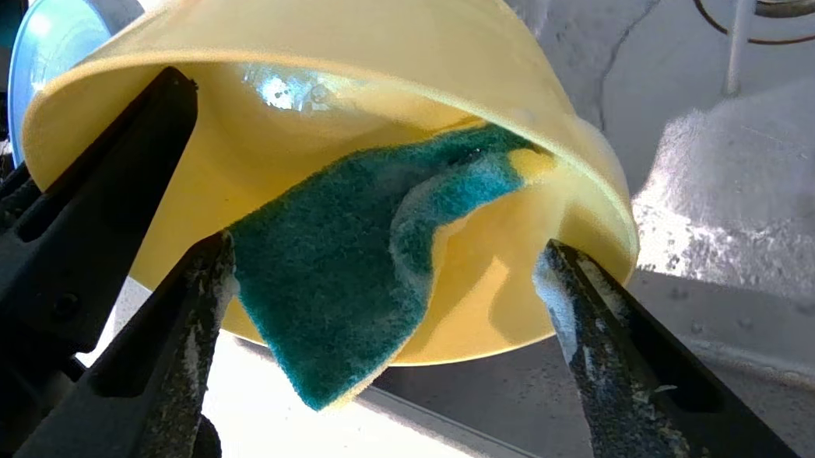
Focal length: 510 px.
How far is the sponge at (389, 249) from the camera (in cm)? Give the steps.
True span ≈ 7.3 cm
Endpoints: (258, 331), (516, 171)
Span in pixels = √((516 - 258)² + (331 - 171)²) = 304 px
Depth = focal length × true span / span in pixels = 510 × 7.3 / 304 = 12.2 cm
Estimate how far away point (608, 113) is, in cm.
33.9
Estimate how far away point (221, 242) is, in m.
0.113
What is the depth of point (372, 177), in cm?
11.8
